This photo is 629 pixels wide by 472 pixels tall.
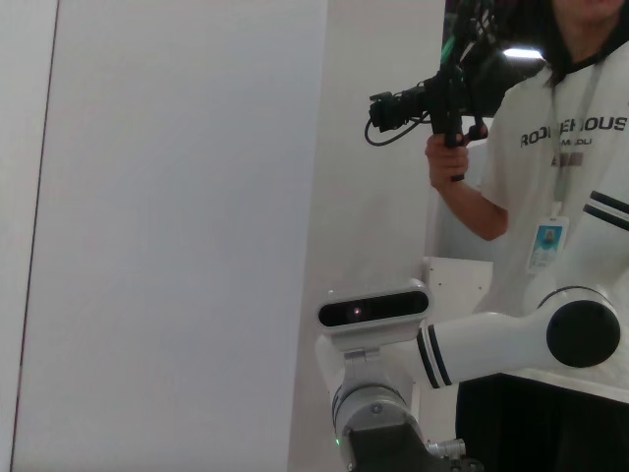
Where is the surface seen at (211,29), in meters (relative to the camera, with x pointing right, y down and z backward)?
(-0.140, -0.304, -0.876)

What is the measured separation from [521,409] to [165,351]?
651 mm

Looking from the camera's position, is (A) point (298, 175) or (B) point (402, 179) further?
(B) point (402, 179)

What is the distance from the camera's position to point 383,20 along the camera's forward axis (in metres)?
2.078

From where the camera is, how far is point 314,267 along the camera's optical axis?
6.242 feet

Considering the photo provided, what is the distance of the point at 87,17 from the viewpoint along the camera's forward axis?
847mm

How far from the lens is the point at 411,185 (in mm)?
1983

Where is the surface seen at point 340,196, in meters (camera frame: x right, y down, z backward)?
(0.106, -0.139, -1.954)

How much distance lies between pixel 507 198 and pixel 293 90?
0.503 m

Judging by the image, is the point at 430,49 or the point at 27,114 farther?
the point at 430,49

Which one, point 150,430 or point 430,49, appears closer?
point 150,430

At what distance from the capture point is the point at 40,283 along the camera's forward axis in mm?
821

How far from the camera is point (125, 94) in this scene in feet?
2.791

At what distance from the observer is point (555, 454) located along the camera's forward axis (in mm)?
1030

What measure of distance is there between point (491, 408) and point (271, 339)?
50.1 centimetres

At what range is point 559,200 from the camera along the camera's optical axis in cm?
105.4

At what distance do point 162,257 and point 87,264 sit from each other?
10.0cm

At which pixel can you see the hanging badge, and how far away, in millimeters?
(546, 243), 1052 millimeters
